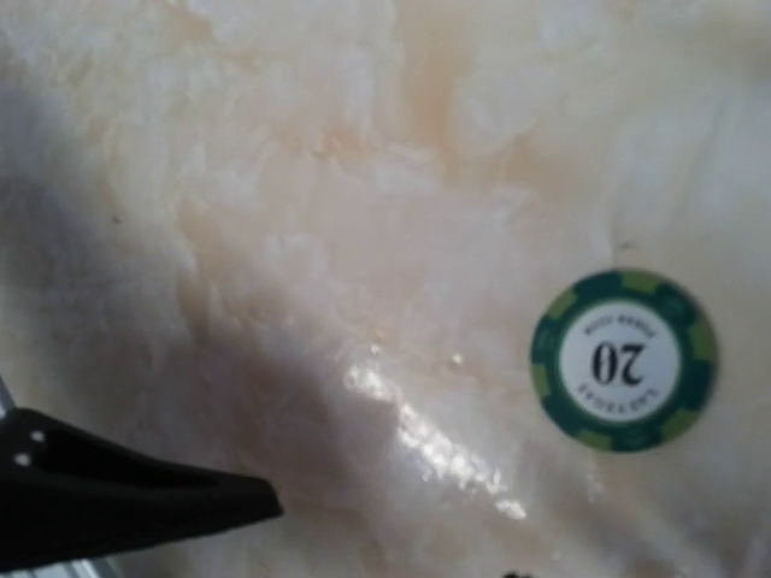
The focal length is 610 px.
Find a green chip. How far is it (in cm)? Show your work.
Position in the image: (624, 348)
Edge pixels: (531, 361), (716, 361)
Apparent size = 716 - 531 = 185 px
True size ≈ 4.1 cm
Distance from the camera = focal length * true size / apparent size = 610 * 4.1 / 185 = 13.5 cm
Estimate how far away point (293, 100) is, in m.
0.184
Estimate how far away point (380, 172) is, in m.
0.166
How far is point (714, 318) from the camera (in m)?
0.121
